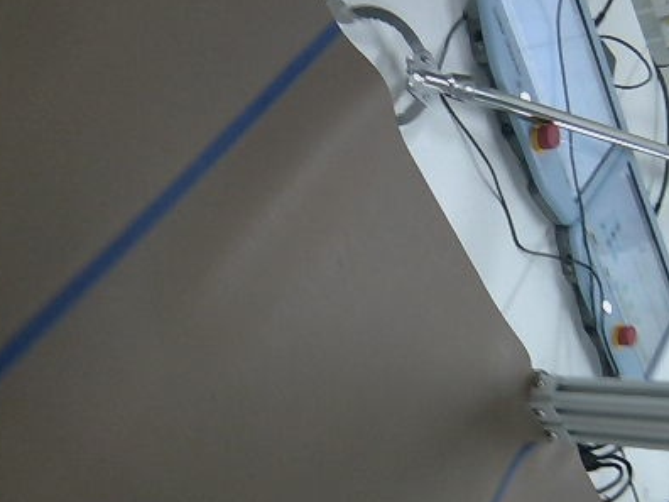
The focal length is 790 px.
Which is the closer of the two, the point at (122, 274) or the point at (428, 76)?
point at (122, 274)
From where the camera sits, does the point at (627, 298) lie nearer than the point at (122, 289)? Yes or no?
no
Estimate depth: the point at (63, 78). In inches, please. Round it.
15
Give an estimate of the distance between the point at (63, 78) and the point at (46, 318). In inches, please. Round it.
5
